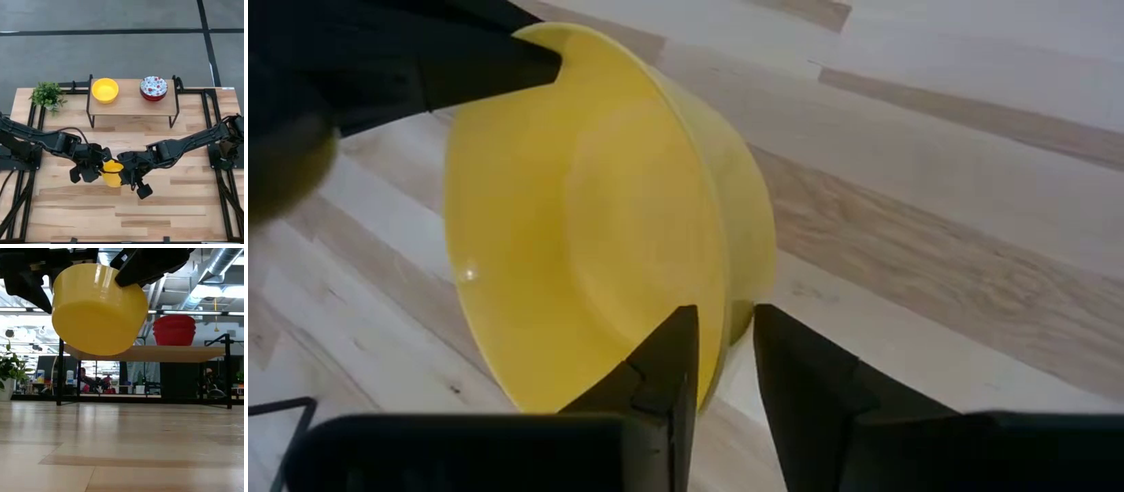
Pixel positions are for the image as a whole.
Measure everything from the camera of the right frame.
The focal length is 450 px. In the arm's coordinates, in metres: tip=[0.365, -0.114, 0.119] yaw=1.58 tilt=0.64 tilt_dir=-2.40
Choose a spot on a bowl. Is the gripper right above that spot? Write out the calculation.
Bowl: pixel (590, 234)
Spot straight below the gripper: (825, 313)
Error right in the picture: about -0.067 m
Error up in the picture: about 0.033 m
Picture right, in the arm's axes = (cos(yaw), sin(yaw)) = (cos(1.58), sin(1.58)) = (-0.009, 1.000)
Picture up, in the arm's axes = (-sin(yaw), cos(yaw)) = (-1.000, -0.009)
Move = error right * picture right + error up * picture up = -0.067 * (-0.009, 1.000) + 0.033 * (-1.000, -0.009) = (-0.032, -0.067) m
Target = tip + move = (0.365, -0.114) + (-0.032, -0.067) = (0.333, -0.181) m
Length of the move = sqrt((-0.032)^2 + (-0.067)^2) = 0.074 m
Lined up (within 0.02 m)? 0.074 >= 0.02, so no
